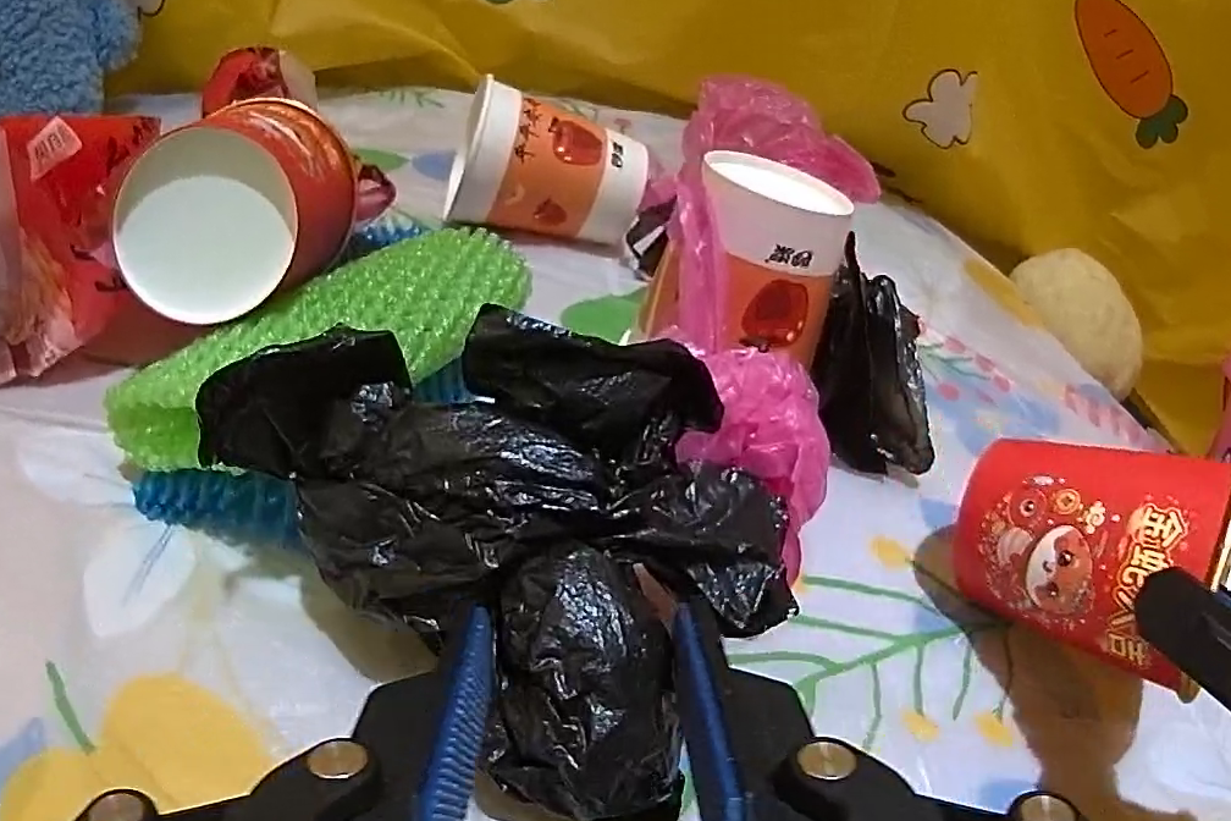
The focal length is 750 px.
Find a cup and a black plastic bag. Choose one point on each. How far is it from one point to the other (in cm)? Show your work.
Cup: pixel (534, 166), depth ~ 30.1 cm
Black plastic bag: pixel (528, 502), depth ~ 12.4 cm
Gap across the image ~ 12.7 cm
Depth gap = 30.1 - 12.4 = 17.7 cm
Straight-line distance = sqrt(gap across the image**2 + depth gap**2) = sqrt(12.7**2 + 17.7**2) = 21.8 cm
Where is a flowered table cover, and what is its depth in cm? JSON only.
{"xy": [18, 656], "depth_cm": 12.2}
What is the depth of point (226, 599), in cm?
15.2
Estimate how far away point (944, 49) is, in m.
0.397
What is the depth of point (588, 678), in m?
0.113
